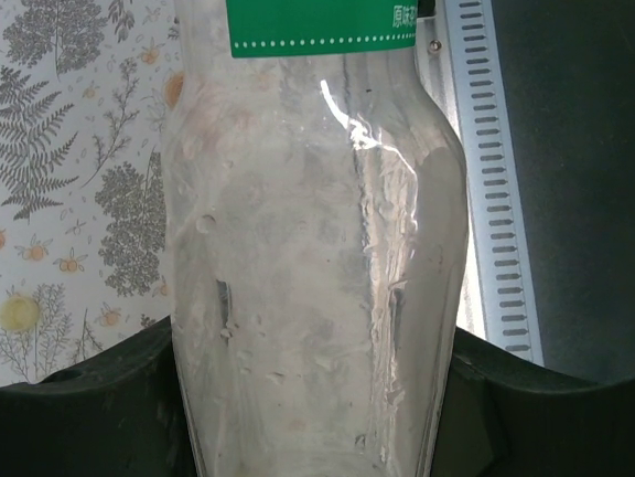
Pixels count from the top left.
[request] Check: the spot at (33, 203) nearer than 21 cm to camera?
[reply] Nope.
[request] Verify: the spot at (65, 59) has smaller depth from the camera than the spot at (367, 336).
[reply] Nope.
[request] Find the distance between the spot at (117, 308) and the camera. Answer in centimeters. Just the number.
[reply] 36.7
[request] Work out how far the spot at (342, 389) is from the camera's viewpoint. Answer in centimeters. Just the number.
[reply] 8.2
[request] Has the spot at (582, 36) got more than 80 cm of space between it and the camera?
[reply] Nope.
